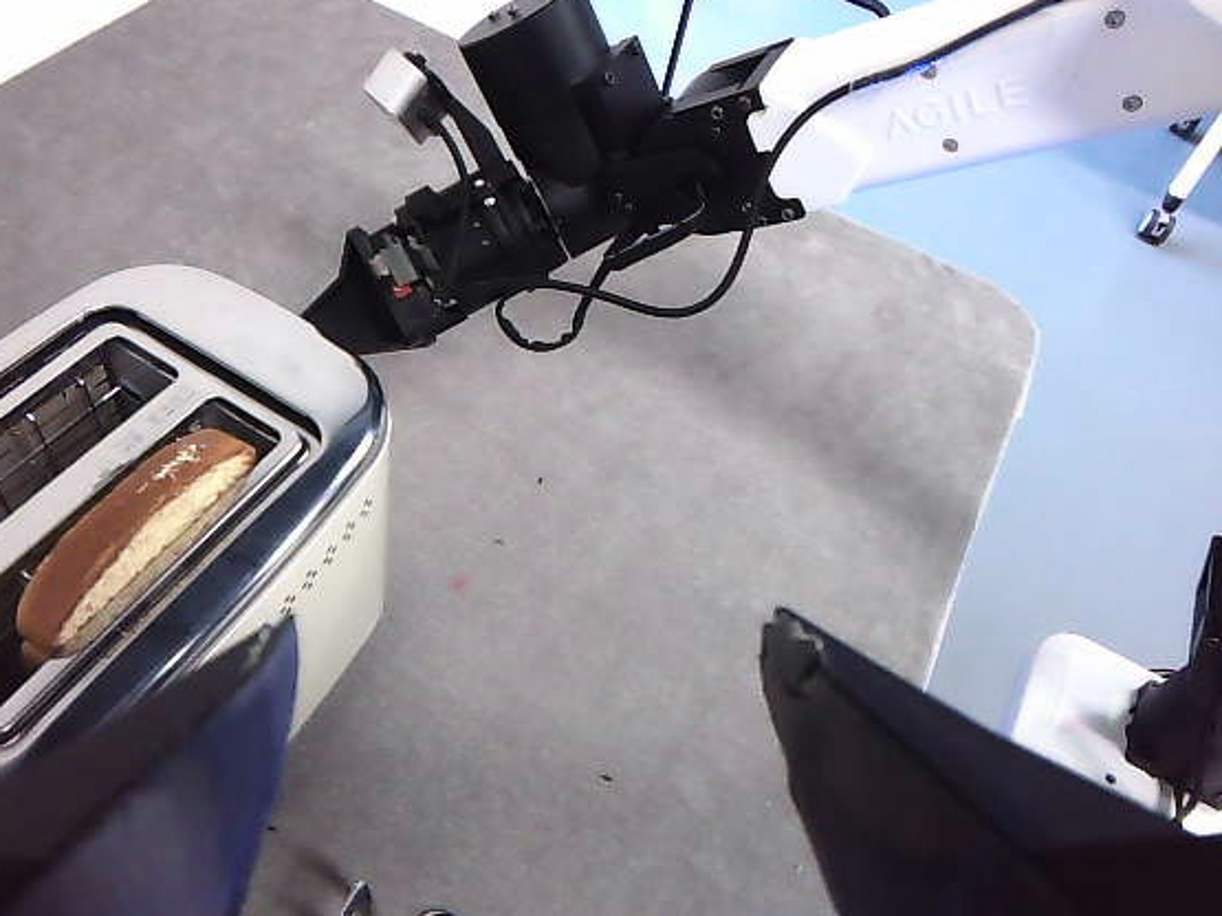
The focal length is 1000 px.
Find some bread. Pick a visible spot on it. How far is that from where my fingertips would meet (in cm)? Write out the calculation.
Where the fingertips would meet: at (533, 645), depth ~ 13.3 cm
Bread: at (181, 487), depth ~ 34.9 cm
Ahead = object depth - fingertip depth = 34.9 - 13.3 = 21.6 cm
Right of the fingertips ~ -12.3 cm
Down from the fingertips ~ -1.2 cm
Total distance = sqrt(ahead**2 + right**2 + down**2) = sqrt(21.6**2 + (-12.3)**2 + (-1.2)**2) = 24.9 cm
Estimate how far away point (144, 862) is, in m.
0.089
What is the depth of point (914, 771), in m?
0.092
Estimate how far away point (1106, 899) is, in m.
0.067
